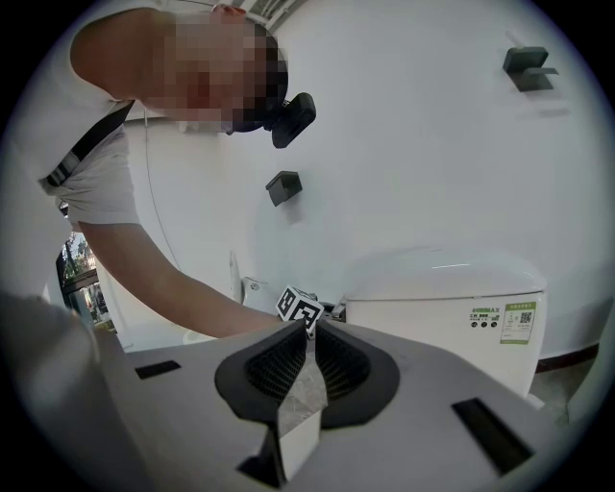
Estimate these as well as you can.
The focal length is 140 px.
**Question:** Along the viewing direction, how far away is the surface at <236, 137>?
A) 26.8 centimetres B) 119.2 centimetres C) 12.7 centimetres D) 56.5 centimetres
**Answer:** B

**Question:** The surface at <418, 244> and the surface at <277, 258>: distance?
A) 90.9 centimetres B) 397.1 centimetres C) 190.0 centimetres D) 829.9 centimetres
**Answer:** A

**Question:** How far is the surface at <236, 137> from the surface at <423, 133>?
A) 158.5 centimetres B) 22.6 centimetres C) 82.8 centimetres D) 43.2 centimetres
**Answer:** A

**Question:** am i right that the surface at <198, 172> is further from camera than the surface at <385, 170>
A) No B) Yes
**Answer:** B

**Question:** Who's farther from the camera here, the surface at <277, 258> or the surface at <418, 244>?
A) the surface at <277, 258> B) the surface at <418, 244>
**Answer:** A

